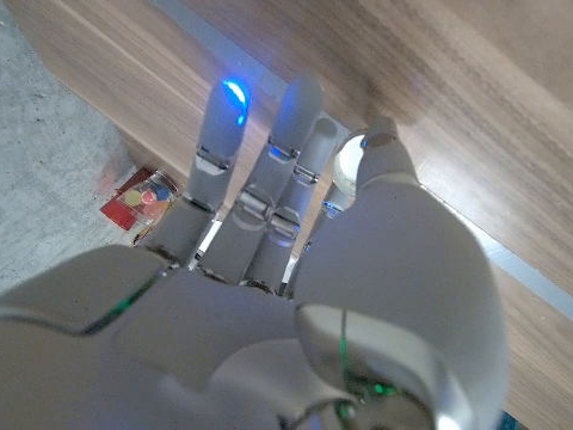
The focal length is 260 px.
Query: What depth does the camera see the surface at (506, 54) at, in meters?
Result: It's 0.107 meters away.
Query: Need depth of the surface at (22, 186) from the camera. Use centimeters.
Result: 49.8 centimeters or so.
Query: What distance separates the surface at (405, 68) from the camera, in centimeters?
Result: Depth: 13.4 centimeters.
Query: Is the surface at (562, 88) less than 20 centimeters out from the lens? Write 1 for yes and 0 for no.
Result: 1
